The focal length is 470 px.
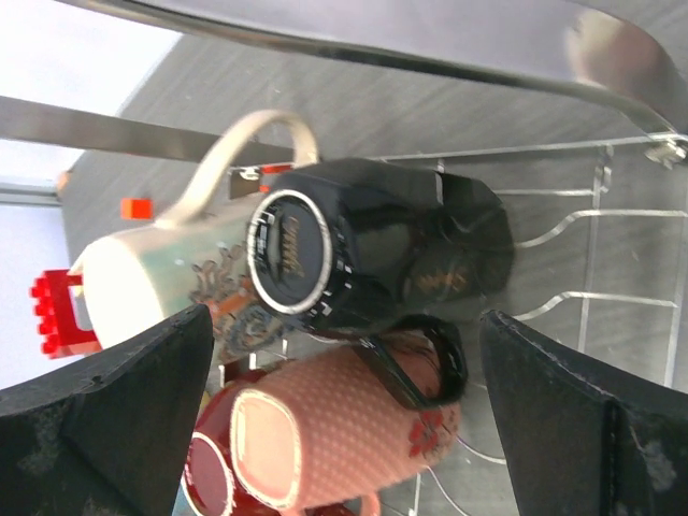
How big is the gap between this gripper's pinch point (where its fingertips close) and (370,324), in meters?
0.032

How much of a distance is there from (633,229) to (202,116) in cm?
42.8

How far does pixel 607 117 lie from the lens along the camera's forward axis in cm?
24.5

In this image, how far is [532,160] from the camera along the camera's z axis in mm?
271

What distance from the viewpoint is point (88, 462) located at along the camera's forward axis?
82 mm

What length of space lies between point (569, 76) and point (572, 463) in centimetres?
8.6

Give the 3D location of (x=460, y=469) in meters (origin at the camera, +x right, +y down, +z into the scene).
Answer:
(0.078, 0.142, 0.307)

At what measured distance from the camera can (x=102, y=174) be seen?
0.691 m

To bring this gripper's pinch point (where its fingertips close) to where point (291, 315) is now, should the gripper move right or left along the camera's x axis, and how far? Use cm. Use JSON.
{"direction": "left", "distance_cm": 1.9}

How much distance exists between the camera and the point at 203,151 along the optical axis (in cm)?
30.7

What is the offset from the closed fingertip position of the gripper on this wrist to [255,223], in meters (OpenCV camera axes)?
(-0.035, -0.034, 0.036)

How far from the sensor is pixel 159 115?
0.569 m

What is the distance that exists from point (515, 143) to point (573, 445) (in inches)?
8.97

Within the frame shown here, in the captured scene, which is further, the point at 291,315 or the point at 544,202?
the point at 544,202

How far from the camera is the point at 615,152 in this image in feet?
0.795

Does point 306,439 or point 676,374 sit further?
point 676,374

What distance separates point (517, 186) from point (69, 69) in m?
0.569

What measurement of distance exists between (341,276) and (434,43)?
0.085 metres

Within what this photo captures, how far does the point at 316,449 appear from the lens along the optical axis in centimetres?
19.1

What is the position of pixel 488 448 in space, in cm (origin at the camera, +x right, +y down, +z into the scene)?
(9.3, 12.2, 29.3)

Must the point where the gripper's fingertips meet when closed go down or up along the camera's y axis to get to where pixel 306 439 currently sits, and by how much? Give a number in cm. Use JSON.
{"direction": "down", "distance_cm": 5.4}

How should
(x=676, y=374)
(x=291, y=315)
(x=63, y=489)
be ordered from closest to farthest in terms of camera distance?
(x=63, y=489)
(x=291, y=315)
(x=676, y=374)

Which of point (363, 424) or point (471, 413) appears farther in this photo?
point (471, 413)

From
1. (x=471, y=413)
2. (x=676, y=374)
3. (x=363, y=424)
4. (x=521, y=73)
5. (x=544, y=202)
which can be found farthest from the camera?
(x=471, y=413)

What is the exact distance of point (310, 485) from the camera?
0.627 feet

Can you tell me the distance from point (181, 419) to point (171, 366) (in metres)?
0.017

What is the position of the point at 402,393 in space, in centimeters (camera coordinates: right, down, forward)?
(2.6, 6.1, 20.7)
